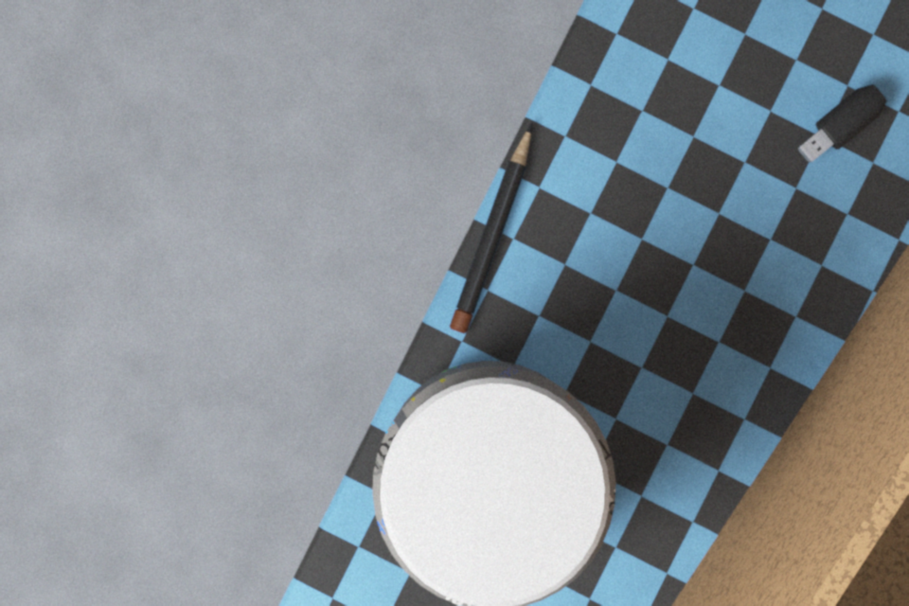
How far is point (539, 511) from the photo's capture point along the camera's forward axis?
0.742 meters

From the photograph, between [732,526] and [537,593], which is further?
[732,526]

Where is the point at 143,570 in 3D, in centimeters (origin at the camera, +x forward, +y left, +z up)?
(159.3, 23.7, -20.4)

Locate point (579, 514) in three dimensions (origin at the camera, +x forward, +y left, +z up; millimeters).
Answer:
(742, -44, -75)

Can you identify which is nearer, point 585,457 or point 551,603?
point 585,457

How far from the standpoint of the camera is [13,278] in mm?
1595

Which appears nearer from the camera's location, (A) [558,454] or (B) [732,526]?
(A) [558,454]

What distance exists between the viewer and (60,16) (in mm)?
1596

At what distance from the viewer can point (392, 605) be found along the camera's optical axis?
875mm

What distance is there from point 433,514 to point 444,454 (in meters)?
0.022

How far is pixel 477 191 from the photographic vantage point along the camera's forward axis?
5.234 ft

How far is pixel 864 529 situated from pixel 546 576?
0.132m

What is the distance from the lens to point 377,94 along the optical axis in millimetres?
1596

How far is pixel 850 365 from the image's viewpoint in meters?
0.832

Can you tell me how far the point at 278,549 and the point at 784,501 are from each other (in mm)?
852

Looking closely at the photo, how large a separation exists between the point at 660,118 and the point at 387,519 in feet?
0.760

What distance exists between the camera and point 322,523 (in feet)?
2.875
